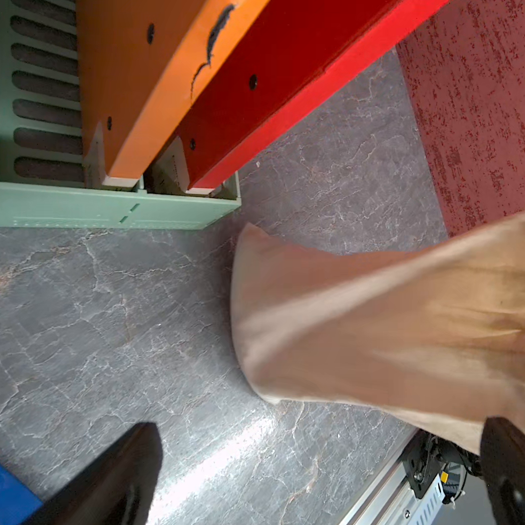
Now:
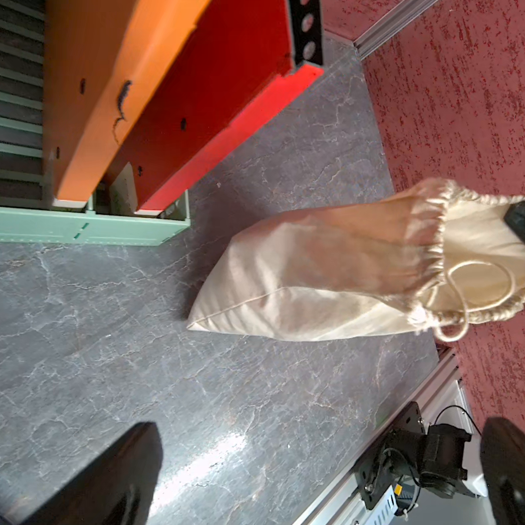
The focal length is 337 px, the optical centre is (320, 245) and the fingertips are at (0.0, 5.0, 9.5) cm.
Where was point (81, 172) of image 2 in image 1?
[140, 142]
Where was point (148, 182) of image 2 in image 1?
[203, 156]
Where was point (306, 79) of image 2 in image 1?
[437, 1]
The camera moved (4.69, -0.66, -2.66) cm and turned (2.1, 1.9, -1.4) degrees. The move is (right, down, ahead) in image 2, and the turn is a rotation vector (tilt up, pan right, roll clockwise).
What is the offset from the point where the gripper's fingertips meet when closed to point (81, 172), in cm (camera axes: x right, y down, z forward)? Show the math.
Match in image 1: (140, 142)
Lens distortion: small
Without the rotation = (140, 142) rotated by (-2.1, -1.9, 1.4) degrees = (130, 149)
Disparity in x = 130 - 81 = 49 px
Pixels from centre = 130 - 320 = -190 px
Depth = (focal length * move right - pixels from centre * move ahead) / disparity = (337 * 4.69 - (-190) * (-2.66)) / 49 = (1580.53 - 505.4) / 49 = 1075.13 / 49 = 21.9 cm
Right of the camera ~ -15.6 cm
Down from the camera ~ -4.5 cm
Offset = (right, down, depth) - fingertips = (-15.6, -4.5, 21.9) - (0.0, 5.0, 9.5) = (-15.6, -9.5, 12.4) cm
Between the fingers? no
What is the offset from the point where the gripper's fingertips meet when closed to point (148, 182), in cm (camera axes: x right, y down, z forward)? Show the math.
Match in image 1: (203, 156)
Lens distortion: small
Without the rotation = (203, 156) rotated by (-2.1, -1.9, 1.4) degrees = (194, 165)
Disparity in x = 194 - 148 = 46 px
Pixels from centre = 194 - 320 = -126 px
Depth = (focal length * move right - pixels from centre * move ahead) / disparity = (337 * 4.69 - (-126) * (-2.66)) / 46 = (1580.53 - 335.16) / 46 = 1245.37 / 46 = 27.1 cm
Right of the camera ~ -13.9 cm
Down from the camera ~ -4.7 cm
Offset = (right, down, depth) - fingertips = (-13.9, -4.7, 27.1) - (0.0, 5.0, 9.5) = (-13.9, -9.7, 17.6) cm
Between the fingers? no
